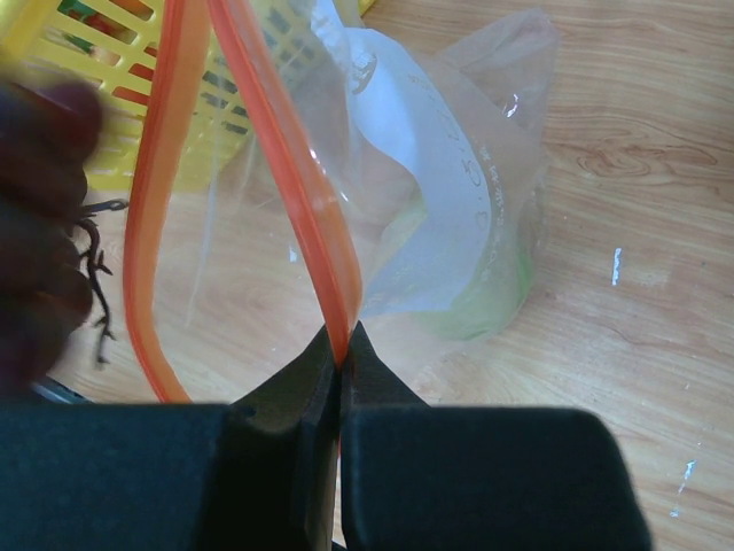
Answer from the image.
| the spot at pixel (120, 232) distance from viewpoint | 458 millimetres. |
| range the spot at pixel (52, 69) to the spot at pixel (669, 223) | 367 millimetres. |
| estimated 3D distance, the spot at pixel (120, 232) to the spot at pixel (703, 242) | 503 millimetres. |
